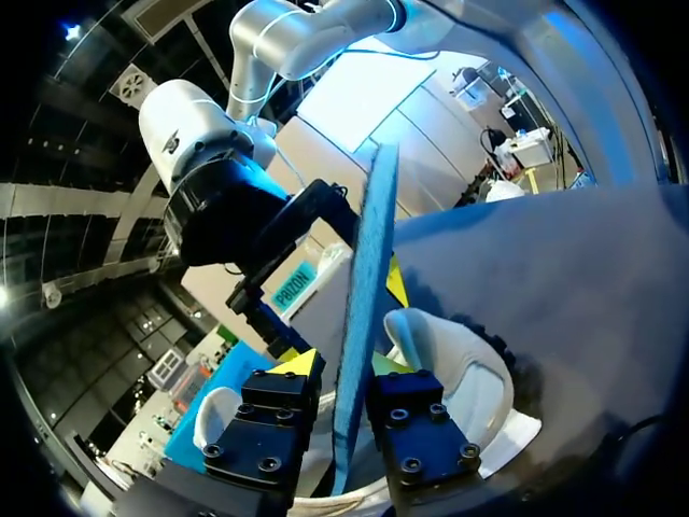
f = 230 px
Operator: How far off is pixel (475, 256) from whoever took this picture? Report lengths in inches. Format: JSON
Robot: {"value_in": 10.7}
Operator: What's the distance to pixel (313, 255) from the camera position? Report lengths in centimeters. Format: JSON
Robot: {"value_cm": 207.4}
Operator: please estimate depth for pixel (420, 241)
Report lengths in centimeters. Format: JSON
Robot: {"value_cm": 47.0}
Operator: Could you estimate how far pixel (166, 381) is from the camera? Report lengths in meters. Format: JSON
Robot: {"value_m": 2.010}
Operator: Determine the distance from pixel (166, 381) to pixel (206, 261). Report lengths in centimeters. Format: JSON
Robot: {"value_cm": 330.6}
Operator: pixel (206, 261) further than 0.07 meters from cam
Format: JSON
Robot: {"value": true}
